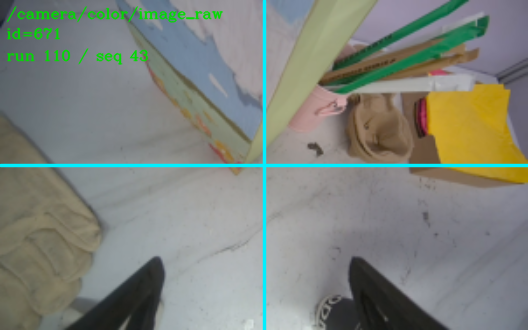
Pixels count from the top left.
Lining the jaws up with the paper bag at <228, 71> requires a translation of one inch left and three inches up.
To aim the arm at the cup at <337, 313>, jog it four inches right and seven inches down.
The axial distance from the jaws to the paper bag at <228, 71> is three inches.
